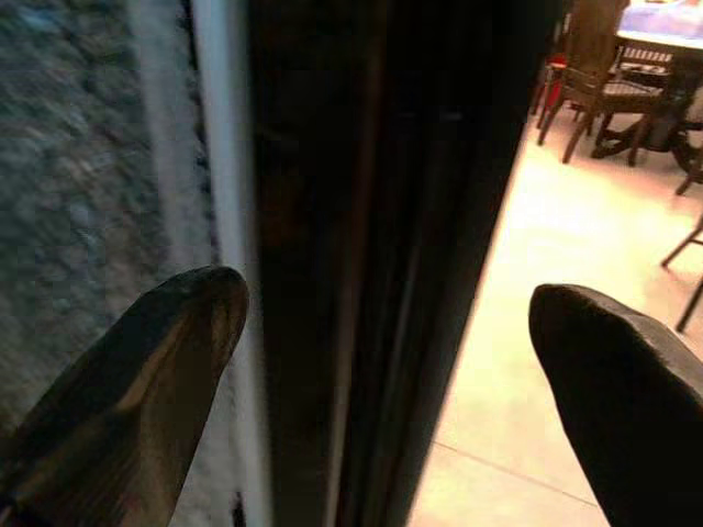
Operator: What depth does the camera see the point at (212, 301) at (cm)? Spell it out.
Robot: Eight centimetres
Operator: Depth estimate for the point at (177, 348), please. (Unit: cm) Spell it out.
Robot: Seven centimetres
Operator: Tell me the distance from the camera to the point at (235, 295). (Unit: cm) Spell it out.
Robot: Ten centimetres
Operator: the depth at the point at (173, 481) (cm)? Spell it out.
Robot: Seven centimetres
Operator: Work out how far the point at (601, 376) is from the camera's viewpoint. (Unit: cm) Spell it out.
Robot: Eight centimetres
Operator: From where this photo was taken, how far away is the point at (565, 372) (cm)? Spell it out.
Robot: Nine centimetres
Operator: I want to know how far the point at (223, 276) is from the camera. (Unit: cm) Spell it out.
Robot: Nine centimetres
